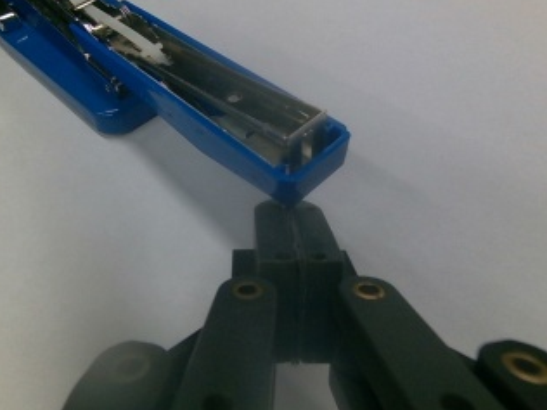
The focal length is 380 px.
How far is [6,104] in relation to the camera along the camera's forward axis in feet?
0.511

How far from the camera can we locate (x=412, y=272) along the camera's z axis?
0.395 ft

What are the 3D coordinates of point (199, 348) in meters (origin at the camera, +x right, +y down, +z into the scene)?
(-0.011, 0.021, 0.054)

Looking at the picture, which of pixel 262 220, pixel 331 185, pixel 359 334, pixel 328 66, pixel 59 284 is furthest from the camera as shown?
pixel 328 66

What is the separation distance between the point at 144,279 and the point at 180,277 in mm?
11

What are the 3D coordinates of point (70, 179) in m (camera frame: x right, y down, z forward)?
(-0.076, -0.010, 0.136)

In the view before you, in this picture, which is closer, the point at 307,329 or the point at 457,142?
the point at 307,329

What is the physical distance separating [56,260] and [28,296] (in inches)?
0.52

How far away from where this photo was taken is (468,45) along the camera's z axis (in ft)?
0.604

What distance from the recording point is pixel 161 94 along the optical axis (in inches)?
4.55

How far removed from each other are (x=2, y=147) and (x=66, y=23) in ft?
0.186

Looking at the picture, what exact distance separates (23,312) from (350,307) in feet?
0.329

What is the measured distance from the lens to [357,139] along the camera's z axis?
15.0cm

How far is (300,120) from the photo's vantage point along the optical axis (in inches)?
3.30

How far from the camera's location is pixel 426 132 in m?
0.153

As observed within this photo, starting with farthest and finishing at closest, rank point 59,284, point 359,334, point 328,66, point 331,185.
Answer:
point 328,66
point 331,185
point 59,284
point 359,334

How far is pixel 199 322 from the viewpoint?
0.359ft

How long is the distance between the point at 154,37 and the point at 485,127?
132 millimetres

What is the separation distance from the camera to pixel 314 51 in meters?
0.180

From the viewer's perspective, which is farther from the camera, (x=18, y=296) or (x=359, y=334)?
(x=18, y=296)

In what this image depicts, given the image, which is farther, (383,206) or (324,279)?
(383,206)

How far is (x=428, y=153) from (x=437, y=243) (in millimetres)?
39

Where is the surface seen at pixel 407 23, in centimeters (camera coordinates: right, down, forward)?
(6.7, -9.2, 19.3)
